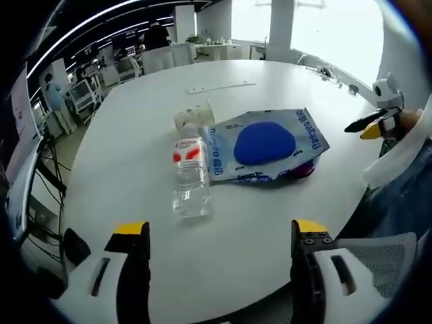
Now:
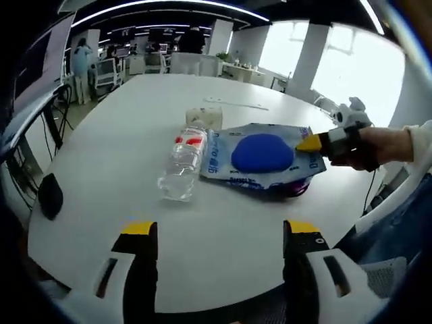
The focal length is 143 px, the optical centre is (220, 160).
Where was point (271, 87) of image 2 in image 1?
[250, 57]
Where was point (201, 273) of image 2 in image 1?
[235, 273]
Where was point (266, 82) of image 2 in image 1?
[244, 52]
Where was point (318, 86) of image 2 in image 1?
[297, 44]
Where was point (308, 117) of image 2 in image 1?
[295, 79]
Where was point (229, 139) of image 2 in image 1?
[227, 133]
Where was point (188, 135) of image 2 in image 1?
[185, 148]
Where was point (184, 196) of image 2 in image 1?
[203, 211]
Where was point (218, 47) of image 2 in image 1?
[185, 32]
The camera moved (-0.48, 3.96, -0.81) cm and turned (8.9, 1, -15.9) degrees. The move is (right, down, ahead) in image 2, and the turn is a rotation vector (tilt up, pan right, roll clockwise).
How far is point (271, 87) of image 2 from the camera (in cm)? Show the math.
In image 1: (250, 57)
Lens distortion: too large to triangulate
Depth ≈ 291.2 cm
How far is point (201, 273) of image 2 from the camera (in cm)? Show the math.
In image 1: (235, 273)
Lens distortion: too large to triangulate
Depth ≈ 12.9 cm
